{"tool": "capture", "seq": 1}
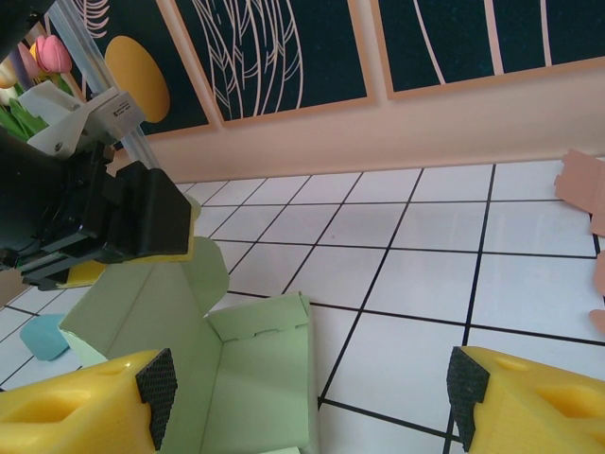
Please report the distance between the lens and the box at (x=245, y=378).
34.7 cm

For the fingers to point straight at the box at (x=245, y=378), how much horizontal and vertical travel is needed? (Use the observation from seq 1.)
5.5 cm to the left, then 20.6 cm down

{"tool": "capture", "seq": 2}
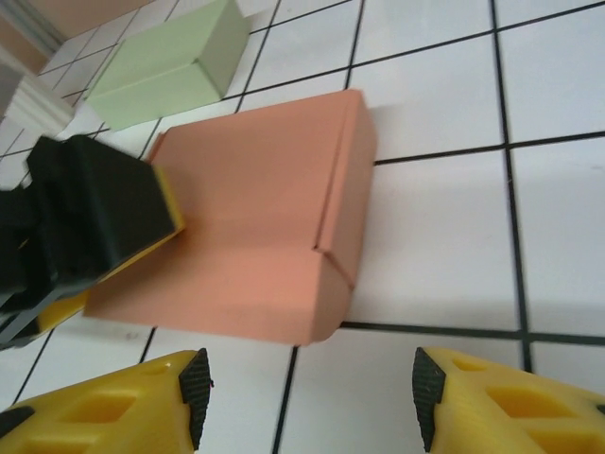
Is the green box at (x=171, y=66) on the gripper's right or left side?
left

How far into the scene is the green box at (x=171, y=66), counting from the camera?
32.5 cm

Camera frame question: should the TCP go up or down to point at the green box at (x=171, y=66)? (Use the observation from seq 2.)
up

